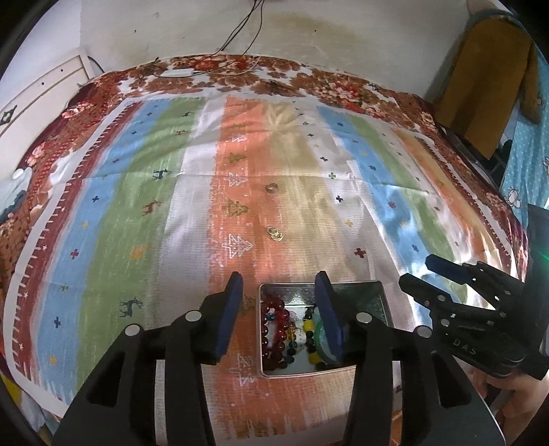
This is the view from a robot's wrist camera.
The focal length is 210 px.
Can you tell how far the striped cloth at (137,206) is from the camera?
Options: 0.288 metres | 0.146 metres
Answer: 0.288 metres
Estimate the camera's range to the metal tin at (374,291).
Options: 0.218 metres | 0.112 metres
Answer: 0.218 metres
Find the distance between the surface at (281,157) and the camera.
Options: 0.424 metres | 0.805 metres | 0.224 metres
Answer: 0.424 metres
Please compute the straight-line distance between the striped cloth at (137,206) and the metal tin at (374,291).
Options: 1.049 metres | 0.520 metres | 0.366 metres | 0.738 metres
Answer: 0.366 metres
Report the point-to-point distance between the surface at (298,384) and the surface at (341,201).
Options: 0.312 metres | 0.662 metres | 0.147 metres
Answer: 0.312 metres
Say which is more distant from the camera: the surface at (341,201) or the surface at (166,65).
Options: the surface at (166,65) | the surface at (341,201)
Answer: the surface at (166,65)
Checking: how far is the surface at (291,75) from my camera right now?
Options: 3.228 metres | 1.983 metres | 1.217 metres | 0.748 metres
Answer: 0.748 metres
